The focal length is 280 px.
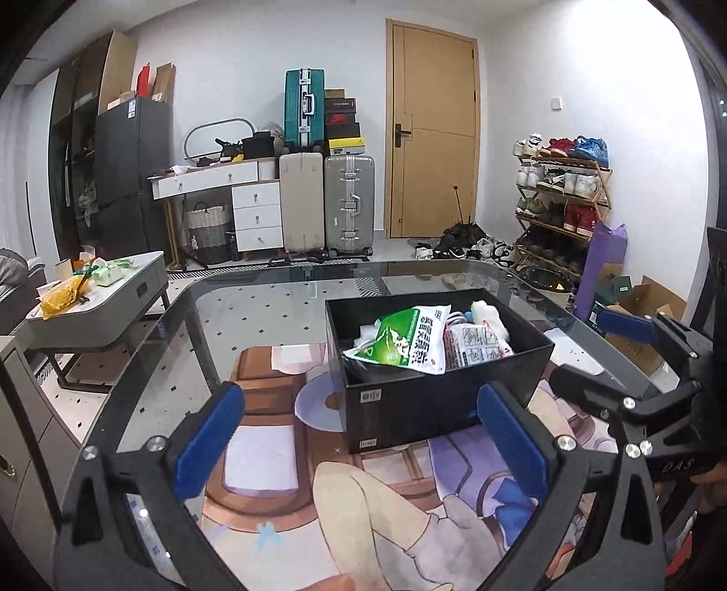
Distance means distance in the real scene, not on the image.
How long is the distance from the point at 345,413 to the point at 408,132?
248.4 cm

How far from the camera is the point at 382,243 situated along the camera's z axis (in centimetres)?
231.3

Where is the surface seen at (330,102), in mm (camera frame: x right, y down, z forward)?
(-229, -1441, 1626)

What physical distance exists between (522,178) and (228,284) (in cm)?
178.5

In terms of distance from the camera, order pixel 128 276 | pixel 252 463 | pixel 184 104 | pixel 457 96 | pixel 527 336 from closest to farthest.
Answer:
1. pixel 252 463
2. pixel 527 336
3. pixel 128 276
4. pixel 184 104
5. pixel 457 96

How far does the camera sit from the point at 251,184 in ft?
5.455

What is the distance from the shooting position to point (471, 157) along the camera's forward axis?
7.403 feet

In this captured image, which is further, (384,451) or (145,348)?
(145,348)

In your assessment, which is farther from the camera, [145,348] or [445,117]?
[445,117]

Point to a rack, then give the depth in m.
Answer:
(563, 191), 1.169 m

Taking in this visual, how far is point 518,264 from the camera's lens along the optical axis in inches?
69.64

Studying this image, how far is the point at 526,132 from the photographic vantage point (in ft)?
5.299

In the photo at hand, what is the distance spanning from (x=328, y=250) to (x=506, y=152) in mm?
1751

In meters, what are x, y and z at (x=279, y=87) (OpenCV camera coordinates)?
(-0.660, -1.729, 1.679)

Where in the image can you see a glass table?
(254, 318)

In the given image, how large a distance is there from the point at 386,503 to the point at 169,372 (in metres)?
0.279

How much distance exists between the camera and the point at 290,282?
0.552 metres

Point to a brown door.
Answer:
(431, 132)

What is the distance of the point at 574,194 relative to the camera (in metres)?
1.099

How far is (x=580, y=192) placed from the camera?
105.6 cm
